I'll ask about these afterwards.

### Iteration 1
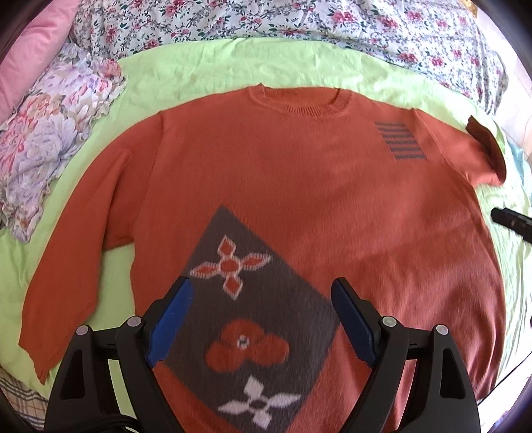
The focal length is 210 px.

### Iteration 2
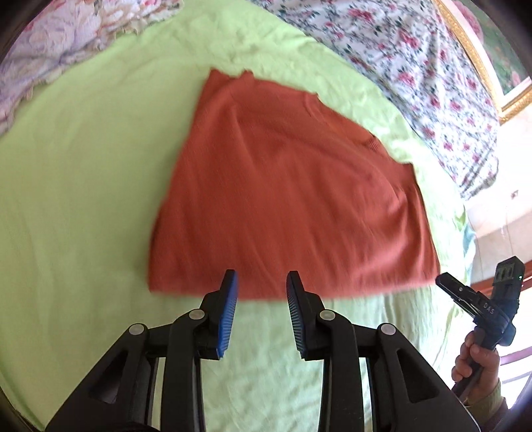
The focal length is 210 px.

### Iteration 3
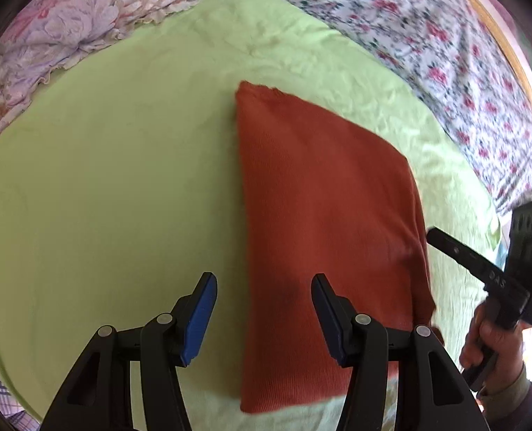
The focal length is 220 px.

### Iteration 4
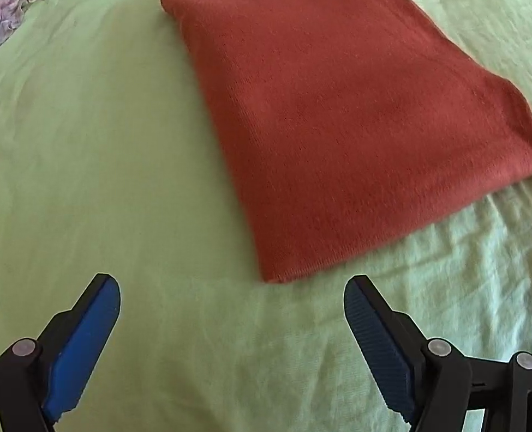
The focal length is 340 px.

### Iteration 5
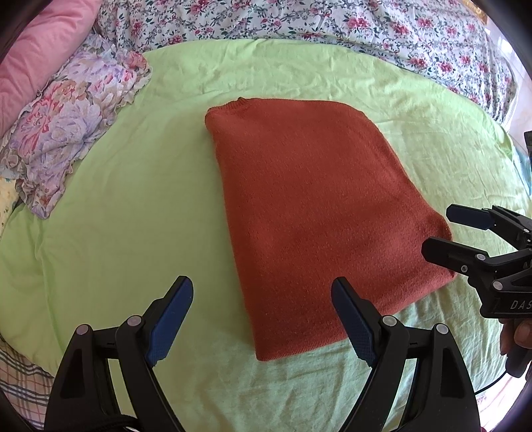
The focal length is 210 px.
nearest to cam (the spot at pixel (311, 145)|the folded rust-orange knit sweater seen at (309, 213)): the folded rust-orange knit sweater seen at (309, 213)
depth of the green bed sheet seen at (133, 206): 23.0 centimeters
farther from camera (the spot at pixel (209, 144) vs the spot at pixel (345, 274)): the spot at pixel (209, 144)
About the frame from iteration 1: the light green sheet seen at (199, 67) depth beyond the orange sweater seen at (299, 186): 8.7 centimeters
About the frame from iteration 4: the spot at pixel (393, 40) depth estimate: 22.3 centimeters
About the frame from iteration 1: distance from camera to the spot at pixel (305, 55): 29.3 centimeters
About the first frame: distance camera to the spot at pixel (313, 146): 24.0 centimeters
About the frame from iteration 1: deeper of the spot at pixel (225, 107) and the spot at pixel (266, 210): the spot at pixel (225, 107)
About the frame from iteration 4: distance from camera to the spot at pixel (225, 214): 20.6 centimeters
